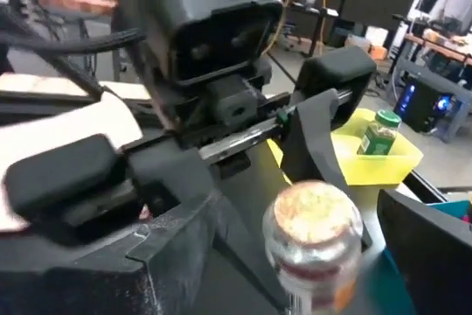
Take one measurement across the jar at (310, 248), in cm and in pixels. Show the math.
Real size: about 3.5 cm
Endpoints: (266, 248), (360, 248)
Size in the image = 360 - 266 = 94 px
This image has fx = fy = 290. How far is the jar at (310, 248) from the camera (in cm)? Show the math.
Distance = focal length * real size / size in the image = 290 * 3.5 / 94 = 10.8 cm
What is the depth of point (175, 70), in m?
0.121
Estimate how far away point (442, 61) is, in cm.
338.6
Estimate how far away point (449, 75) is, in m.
3.276
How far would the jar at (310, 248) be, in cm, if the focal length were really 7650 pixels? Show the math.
Distance = focal length * real size / size in the image = 7650 * 3.5 / 94 = 284.8 cm
